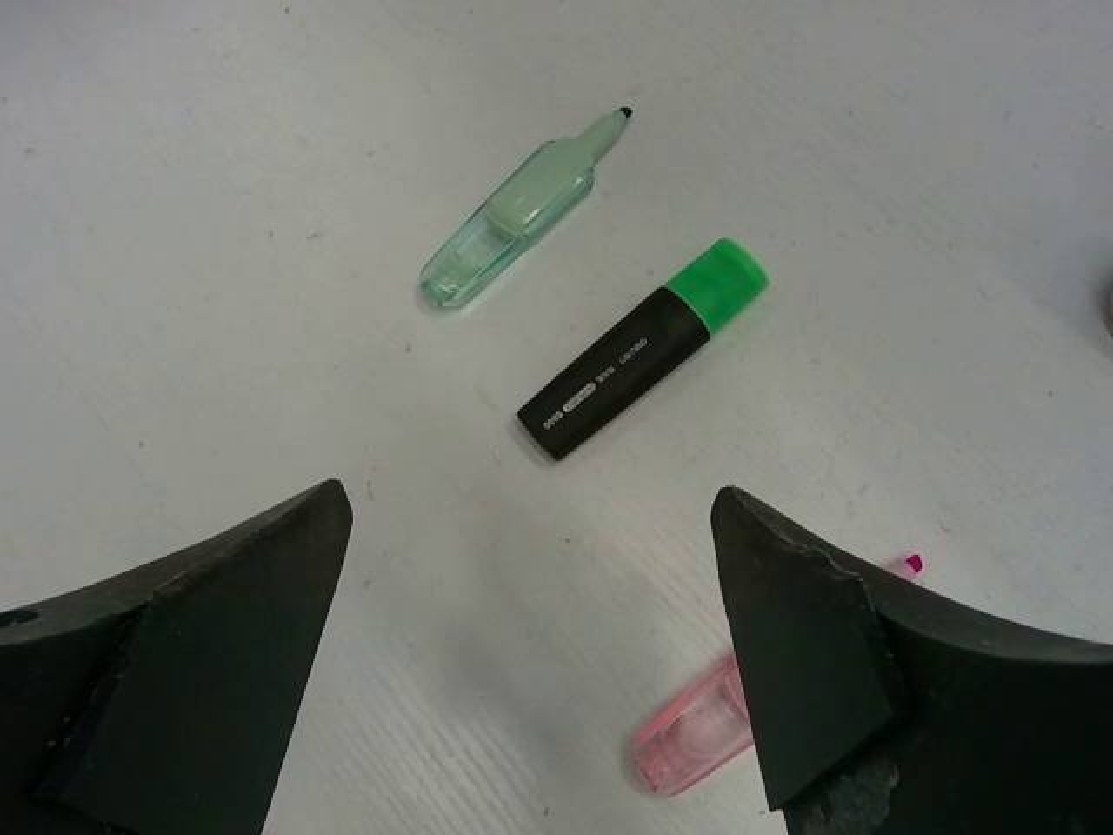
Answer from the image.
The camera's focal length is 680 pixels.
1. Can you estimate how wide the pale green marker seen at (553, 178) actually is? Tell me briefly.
Something like 0.026 m.
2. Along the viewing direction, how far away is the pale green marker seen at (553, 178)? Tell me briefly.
Somewhere near 0.270 m.
